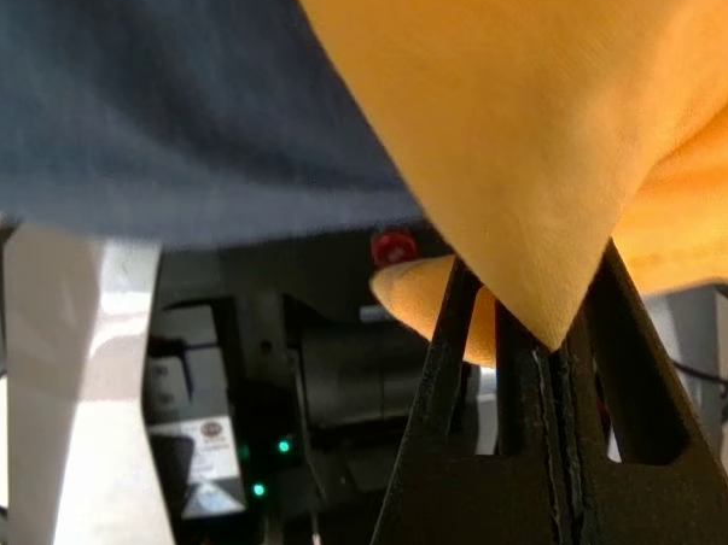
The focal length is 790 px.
Question: Tell me the distance from the viewpoint to pixel x=71, y=511.
Answer: approx. 54.5 cm

Question: Tell me the distance from the viewpoint to pixel x=156, y=513.
Answer: approx. 55.9 cm

Question: Tell me the distance from the viewpoint to pixel x=42, y=367.
Answer: approx. 49.4 cm

